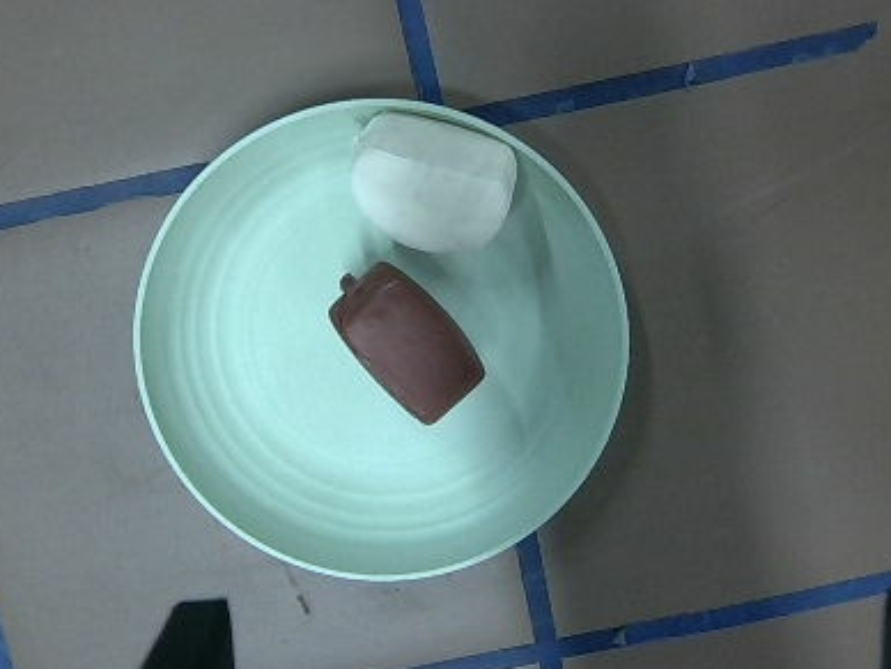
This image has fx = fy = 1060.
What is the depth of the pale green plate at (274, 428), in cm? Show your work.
True size ≈ 19.9 cm
Edges: (136, 340), (628, 340)
Apparent size = 628 - 136 = 492 px
Depth = focal length × true size / apparent size = 1060 × 19.9 / 492 = 42.9 cm
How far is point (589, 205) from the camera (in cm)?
45.1
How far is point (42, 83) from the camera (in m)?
0.439
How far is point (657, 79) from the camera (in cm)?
44.3
